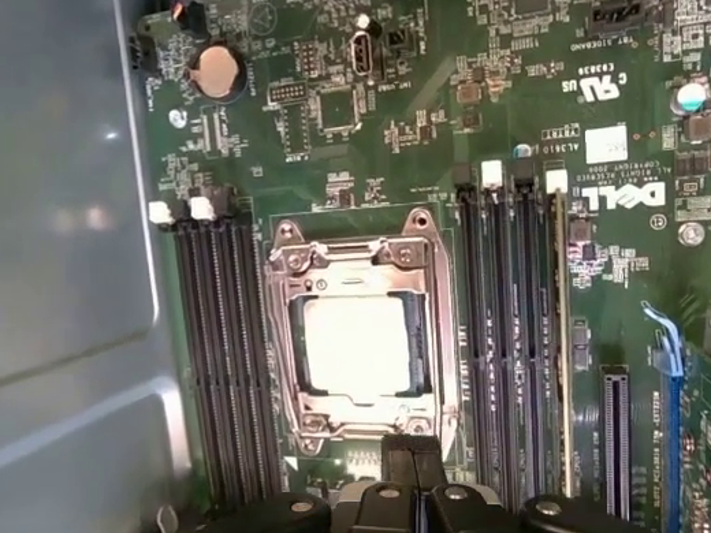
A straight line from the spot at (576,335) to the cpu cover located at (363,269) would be 3 inches long.
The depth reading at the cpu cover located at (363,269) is 8 inches.
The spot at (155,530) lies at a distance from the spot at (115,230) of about 5 inches.
